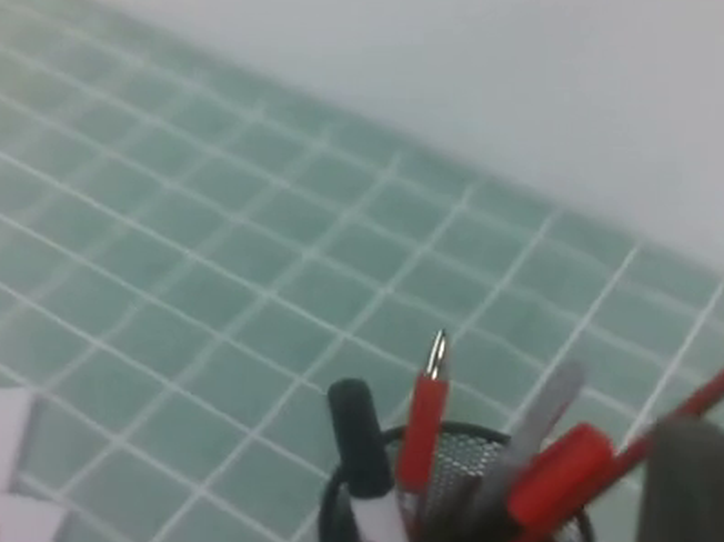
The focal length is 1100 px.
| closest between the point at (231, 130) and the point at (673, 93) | The point at (673, 93) |
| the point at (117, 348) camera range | 56.6 centimetres |
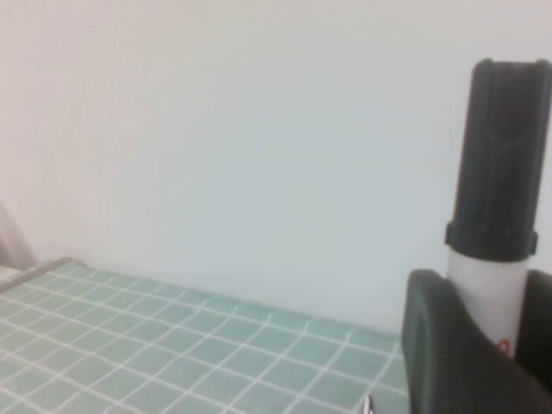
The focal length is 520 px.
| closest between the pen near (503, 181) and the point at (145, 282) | The pen near (503, 181) |
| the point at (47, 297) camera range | 77.1 centimetres |
